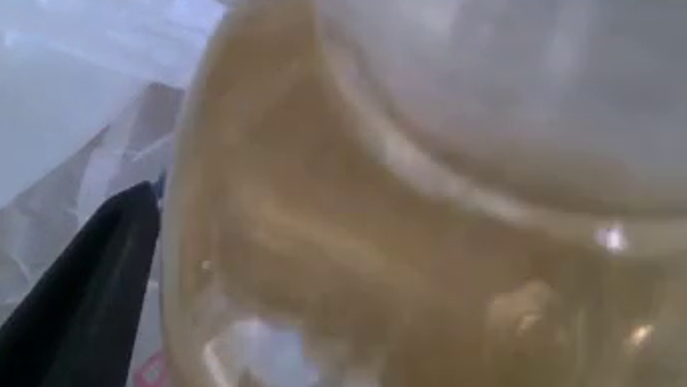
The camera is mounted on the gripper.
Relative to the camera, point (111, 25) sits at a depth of 208 millimeters.
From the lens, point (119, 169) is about 222 millimeters away.
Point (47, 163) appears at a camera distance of 214 millimeters.
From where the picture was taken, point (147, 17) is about 207 millimeters away.
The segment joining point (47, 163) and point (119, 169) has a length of 23 millimeters.
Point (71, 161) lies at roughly 219 millimeters from the camera.
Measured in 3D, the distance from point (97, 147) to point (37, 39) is 39 millimeters.
